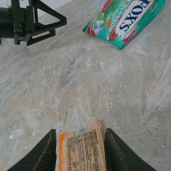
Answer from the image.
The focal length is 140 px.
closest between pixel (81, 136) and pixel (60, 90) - pixel (81, 136)
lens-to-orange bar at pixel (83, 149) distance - 0.193 metres
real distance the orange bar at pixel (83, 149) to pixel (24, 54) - 0.422 metres
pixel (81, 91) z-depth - 0.273 metres
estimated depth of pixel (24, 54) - 0.493 metres
